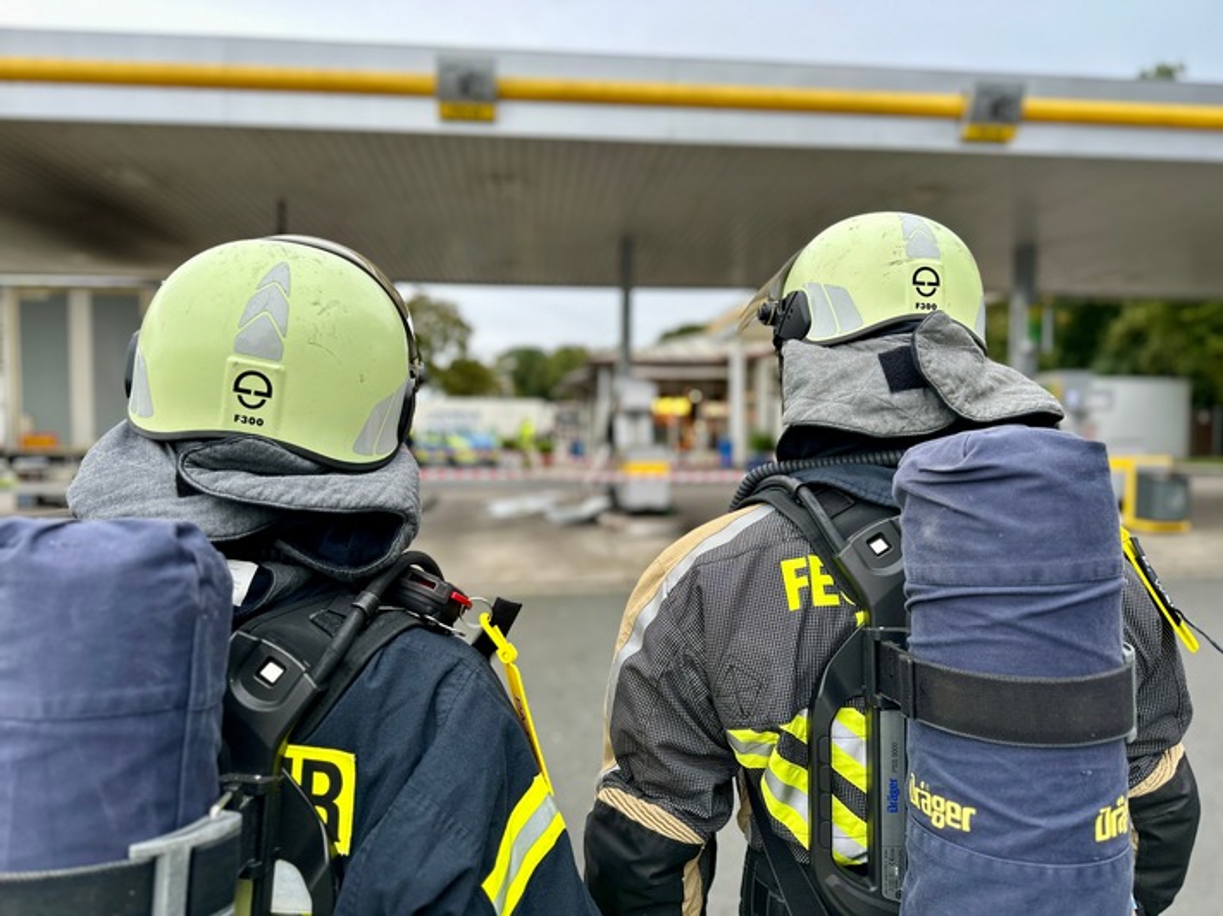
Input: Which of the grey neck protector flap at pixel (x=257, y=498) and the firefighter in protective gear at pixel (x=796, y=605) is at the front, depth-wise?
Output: the grey neck protector flap
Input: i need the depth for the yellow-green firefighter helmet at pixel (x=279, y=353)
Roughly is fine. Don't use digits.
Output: ninety-three centimetres
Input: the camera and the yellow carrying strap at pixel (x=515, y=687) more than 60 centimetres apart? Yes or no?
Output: yes
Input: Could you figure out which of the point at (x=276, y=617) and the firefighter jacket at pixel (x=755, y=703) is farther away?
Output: the firefighter jacket at pixel (x=755, y=703)
